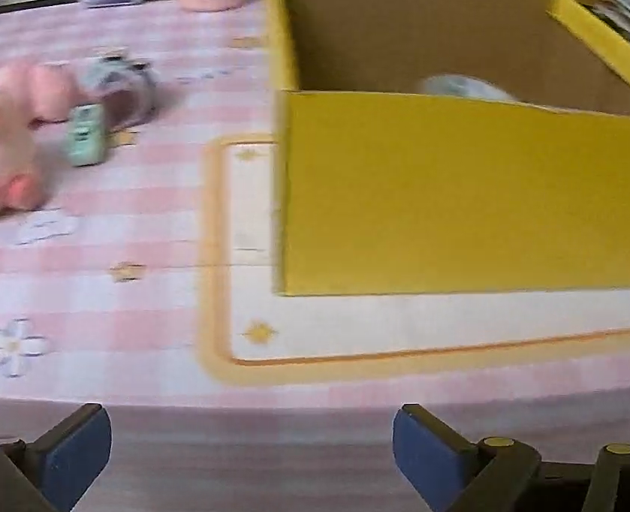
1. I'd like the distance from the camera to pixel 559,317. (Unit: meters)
0.298 m.
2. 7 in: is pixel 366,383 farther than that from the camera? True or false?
True.
